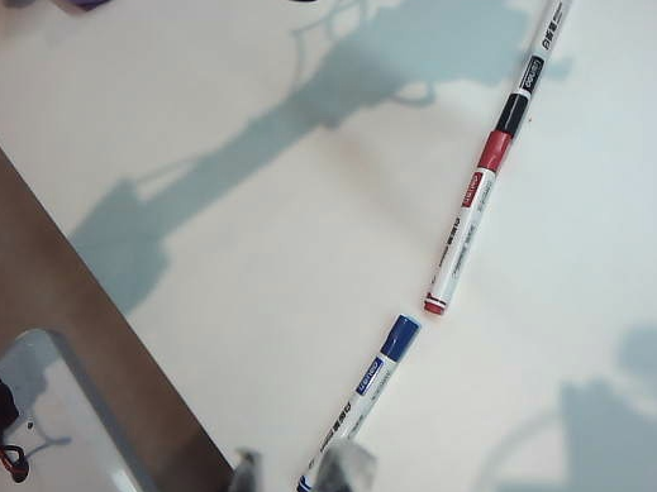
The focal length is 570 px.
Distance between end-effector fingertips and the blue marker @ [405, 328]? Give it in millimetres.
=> 326 millimetres
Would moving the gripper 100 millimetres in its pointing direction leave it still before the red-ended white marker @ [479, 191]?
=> yep
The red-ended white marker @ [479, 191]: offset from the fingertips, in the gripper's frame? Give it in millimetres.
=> right: 100 millimetres / down: 116 millimetres / forward: 319 millimetres
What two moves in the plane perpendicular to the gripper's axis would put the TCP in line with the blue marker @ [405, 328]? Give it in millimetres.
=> right: 46 millimetres / down: 196 millimetres
